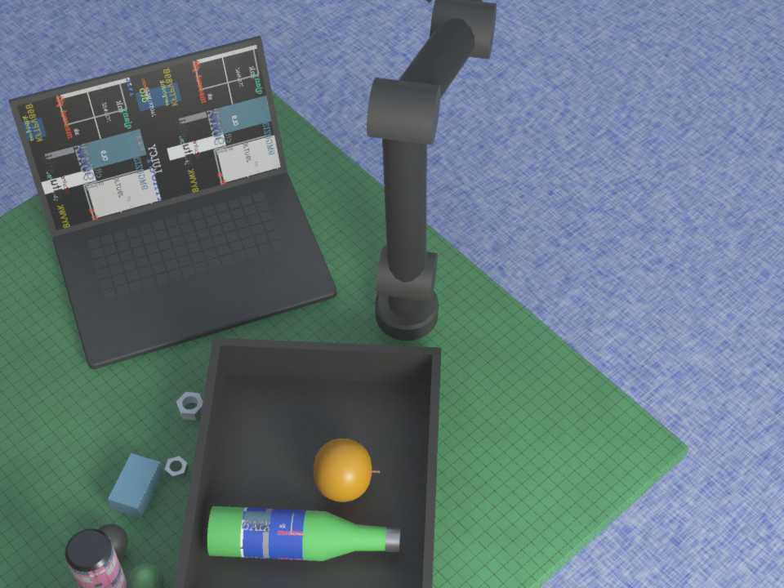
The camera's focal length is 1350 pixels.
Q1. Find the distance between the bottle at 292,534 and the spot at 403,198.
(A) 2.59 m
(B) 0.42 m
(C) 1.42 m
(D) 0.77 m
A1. (B) 0.42 m

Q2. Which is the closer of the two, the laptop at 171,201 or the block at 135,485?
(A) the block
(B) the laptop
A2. (A) the block

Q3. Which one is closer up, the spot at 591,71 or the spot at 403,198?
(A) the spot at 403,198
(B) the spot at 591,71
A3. (A) the spot at 403,198

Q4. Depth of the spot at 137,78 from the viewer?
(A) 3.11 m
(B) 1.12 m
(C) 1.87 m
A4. (C) 1.87 m

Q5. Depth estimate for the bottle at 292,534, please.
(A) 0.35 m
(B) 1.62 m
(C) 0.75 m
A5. (B) 1.62 m

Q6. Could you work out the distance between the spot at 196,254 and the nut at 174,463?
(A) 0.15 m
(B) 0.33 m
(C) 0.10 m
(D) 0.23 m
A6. (B) 0.33 m

